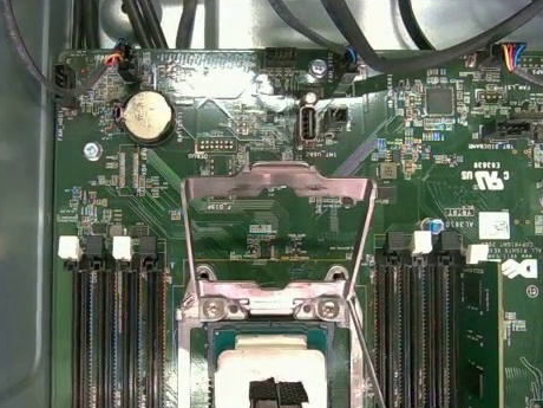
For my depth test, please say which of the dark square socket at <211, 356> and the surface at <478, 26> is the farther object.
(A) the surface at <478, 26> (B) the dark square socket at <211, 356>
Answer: (A) the surface at <478, 26>
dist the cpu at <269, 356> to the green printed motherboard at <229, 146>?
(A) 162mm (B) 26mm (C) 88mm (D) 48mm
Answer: (C) 88mm
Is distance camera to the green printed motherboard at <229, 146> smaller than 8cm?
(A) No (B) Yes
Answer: (A) No
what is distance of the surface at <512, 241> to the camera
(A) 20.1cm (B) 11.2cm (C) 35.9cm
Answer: (A) 20.1cm
